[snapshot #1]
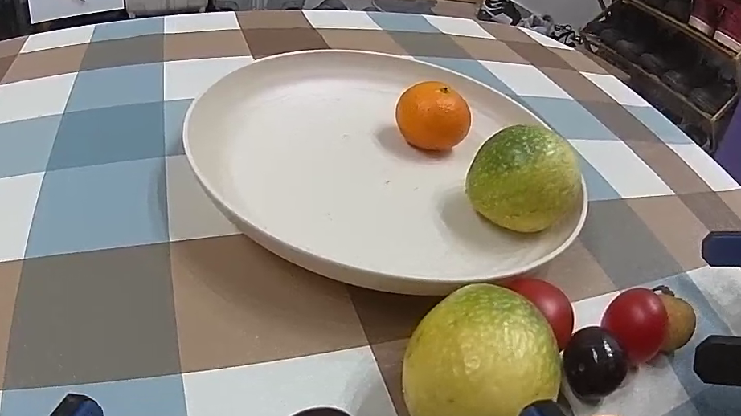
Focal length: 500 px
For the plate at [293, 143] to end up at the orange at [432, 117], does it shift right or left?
right
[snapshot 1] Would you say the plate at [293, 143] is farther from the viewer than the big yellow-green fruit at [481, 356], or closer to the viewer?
farther
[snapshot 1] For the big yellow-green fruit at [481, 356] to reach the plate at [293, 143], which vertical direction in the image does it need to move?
up
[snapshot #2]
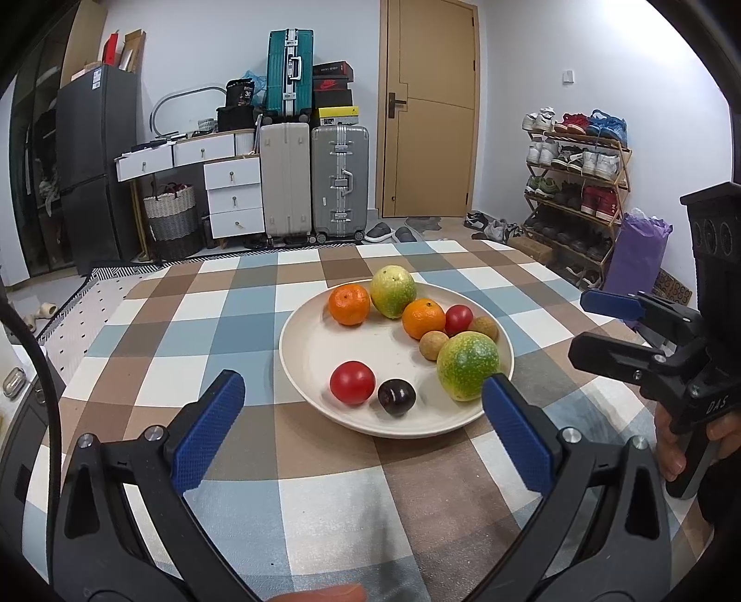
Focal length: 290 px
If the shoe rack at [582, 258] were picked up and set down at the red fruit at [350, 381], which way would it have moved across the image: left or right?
left
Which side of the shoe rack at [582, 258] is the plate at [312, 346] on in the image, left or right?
left
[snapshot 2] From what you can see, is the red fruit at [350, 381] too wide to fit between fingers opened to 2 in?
No.
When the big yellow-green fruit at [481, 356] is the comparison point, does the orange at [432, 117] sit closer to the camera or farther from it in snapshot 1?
farther
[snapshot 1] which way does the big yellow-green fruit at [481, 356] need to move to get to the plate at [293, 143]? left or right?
left
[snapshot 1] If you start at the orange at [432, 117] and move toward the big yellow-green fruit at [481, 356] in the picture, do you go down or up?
down
